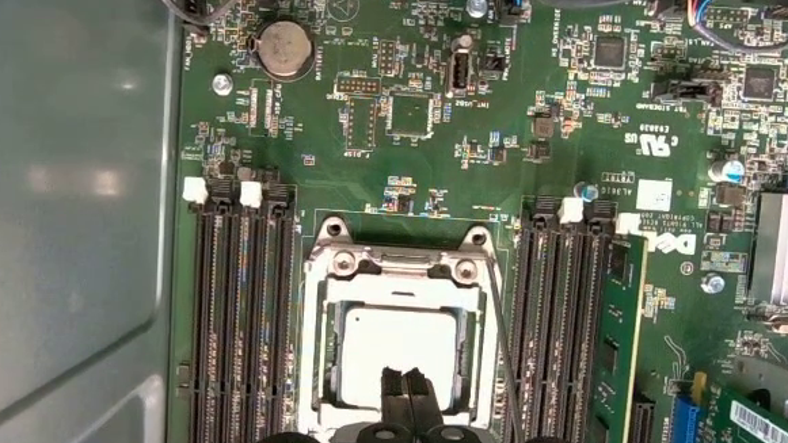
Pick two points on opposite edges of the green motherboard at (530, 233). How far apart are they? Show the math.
Real size ≈ 22.8 cm
Opposite edges: (175, 222), (753, 240)
Size in the image = √((753 - 175)² + (240 - 222)²) = 578 px
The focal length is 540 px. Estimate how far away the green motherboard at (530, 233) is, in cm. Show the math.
Distance = focal length × real size / size in the image = 540 × 22.8 / 578 = 21.3 cm
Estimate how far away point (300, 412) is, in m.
0.22
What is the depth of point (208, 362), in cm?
21.4
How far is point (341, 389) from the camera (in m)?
0.21
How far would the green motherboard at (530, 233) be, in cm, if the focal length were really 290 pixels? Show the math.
Distance = focal length × real size / size in the image = 290 × 22.8 / 578 = 11.4 cm
